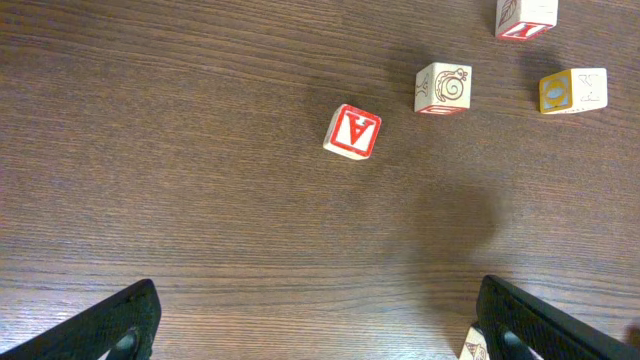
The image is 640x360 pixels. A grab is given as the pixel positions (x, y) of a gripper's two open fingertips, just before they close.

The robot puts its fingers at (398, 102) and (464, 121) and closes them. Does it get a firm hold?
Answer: Yes

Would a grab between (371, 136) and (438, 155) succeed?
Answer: No

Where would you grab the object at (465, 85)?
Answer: [[432, 56], [435, 132]]

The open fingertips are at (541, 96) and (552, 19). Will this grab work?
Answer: No

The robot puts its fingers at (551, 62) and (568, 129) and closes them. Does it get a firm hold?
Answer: Yes

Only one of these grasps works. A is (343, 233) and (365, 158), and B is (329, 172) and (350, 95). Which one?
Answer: B

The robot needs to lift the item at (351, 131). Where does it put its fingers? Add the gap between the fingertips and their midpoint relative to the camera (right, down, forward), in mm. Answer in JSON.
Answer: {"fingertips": [[314, 122], [379, 148]], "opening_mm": 53, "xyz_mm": [21, -34, 247]}

